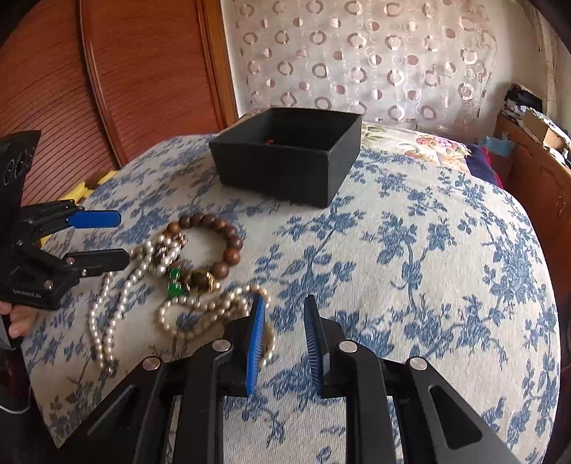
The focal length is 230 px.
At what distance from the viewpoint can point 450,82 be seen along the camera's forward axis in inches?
46.94

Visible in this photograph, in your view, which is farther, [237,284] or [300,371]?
[237,284]

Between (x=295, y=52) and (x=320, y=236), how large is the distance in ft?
6.926

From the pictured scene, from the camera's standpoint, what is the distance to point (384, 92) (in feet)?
5.071

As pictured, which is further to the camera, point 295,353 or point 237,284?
point 237,284

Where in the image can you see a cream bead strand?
(213, 311)

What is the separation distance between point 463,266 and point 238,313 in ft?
0.576

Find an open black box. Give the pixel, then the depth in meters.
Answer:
[285,153], 0.184 meters

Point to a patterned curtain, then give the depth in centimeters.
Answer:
[360,56], 140.6 centimeters

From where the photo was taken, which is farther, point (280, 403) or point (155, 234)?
point (155, 234)

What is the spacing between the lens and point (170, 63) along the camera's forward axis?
807 mm

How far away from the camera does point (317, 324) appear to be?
0.094 m

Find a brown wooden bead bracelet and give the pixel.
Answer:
[220,229]

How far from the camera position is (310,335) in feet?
0.302

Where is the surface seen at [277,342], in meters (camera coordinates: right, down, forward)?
(-0.005, 0.065, 0.125)

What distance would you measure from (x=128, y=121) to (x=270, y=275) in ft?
3.303

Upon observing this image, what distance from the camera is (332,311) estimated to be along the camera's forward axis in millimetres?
136

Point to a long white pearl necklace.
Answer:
(106,322)

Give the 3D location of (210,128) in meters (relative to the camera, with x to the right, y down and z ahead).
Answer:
(-0.444, -0.628, 1.234)

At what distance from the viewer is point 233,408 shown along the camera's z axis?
0.097m

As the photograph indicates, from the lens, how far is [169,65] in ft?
2.645

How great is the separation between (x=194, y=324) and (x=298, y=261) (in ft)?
0.283

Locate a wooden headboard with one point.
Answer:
(117, 79)
